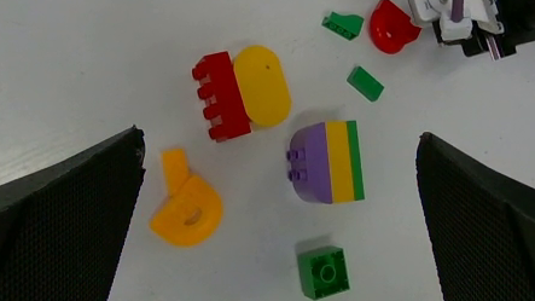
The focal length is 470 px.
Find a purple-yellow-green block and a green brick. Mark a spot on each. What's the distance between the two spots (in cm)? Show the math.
Purple-yellow-green block: pixel (324, 154), depth ≈ 36.9 cm
Green brick: pixel (324, 265), depth ≈ 36.1 cm
Gap across the image ≈ 8.4 cm
Depth gap = 36.9 − 36.1 = 0.8 cm
Straight-line distance = √(gap across the image² + depth gap²) = √(8.4² + 0.8²) = 8.4 cm
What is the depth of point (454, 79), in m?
0.480
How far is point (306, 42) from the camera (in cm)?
41.8
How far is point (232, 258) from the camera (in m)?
0.355
